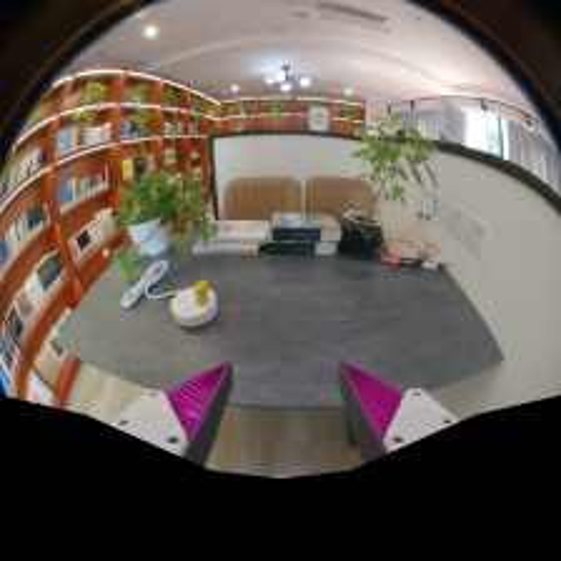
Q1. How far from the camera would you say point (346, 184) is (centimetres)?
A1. 112.6 centimetres

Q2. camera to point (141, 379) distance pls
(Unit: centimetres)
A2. 29.9 centimetres

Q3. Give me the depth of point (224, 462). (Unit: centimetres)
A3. 69.9 centimetres

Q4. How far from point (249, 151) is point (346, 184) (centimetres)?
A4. 80.2 centimetres

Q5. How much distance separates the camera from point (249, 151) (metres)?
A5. 1.431 metres

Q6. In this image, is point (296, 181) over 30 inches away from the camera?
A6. yes

